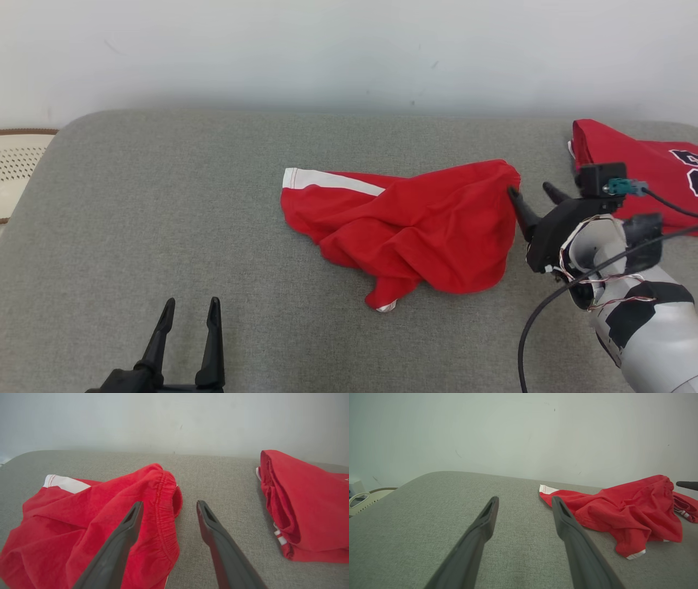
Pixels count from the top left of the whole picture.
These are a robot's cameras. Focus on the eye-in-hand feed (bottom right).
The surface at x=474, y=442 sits 22.2 inches from the camera.
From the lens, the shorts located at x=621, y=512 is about 8.8 inches away.
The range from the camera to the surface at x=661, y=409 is 19.8 inches.
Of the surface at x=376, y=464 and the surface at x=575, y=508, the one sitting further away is the surface at x=376, y=464.
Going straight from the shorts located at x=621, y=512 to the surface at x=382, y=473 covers 37.5 inches.
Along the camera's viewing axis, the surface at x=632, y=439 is 21.9 inches out.
